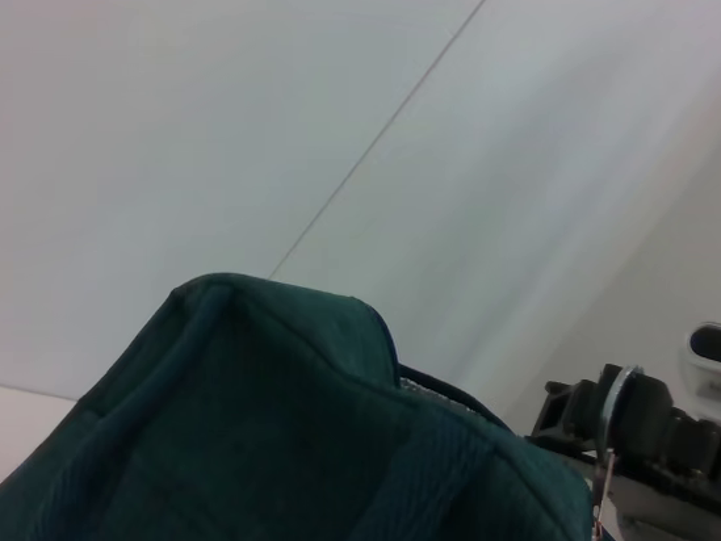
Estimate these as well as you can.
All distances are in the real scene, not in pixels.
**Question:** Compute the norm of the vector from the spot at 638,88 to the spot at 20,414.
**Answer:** 914 mm

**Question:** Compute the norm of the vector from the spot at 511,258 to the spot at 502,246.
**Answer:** 61 mm

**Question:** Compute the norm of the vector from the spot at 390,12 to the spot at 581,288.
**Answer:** 1016 mm

